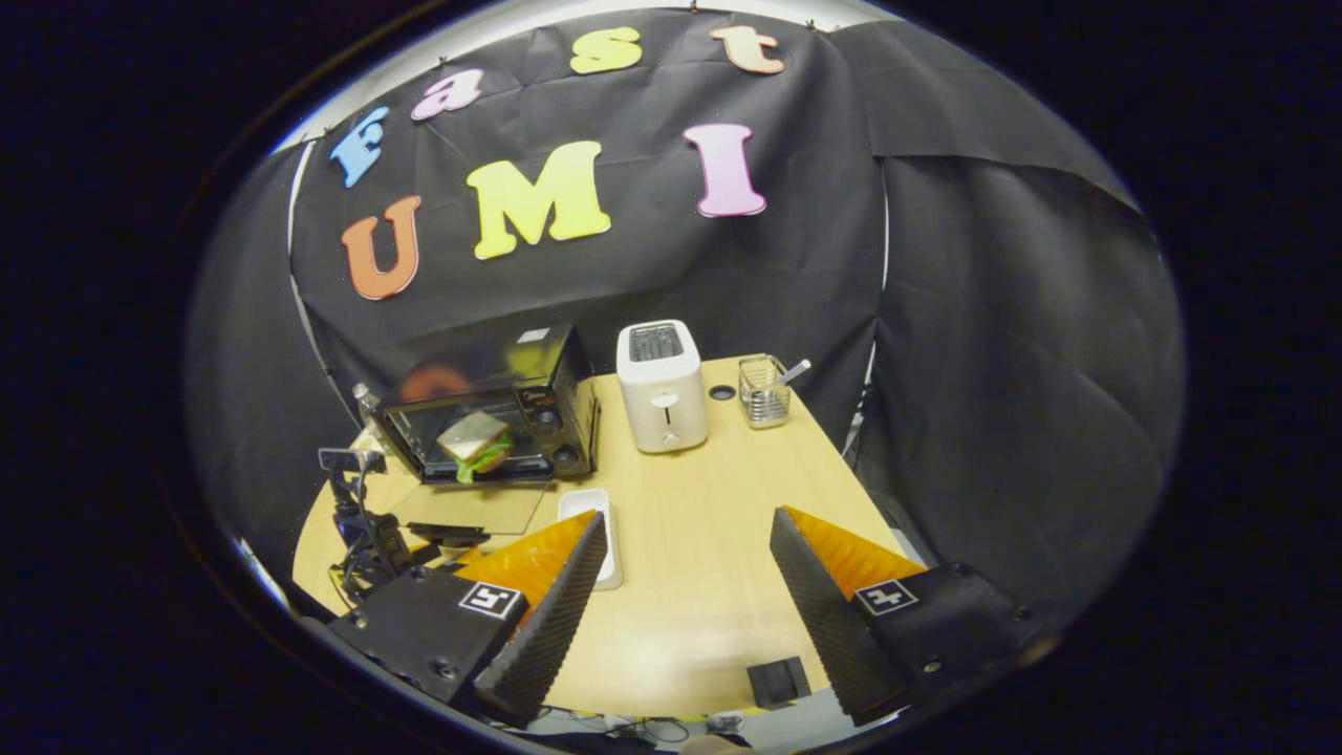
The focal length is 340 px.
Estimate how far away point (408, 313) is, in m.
0.733
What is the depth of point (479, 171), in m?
0.576
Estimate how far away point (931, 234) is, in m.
0.534
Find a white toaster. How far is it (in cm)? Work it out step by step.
Pixel: (658, 373)
Endpoints: (621, 392), (701, 380)
Size in the image = sqrt((701 - 621)**2 + (392 - 380)**2) = 81 px
Real size ~ 11.6 cm
Distance from the camera = focal length * real size / size in the image = 340 * 11.6 / 81 = 48.7 cm
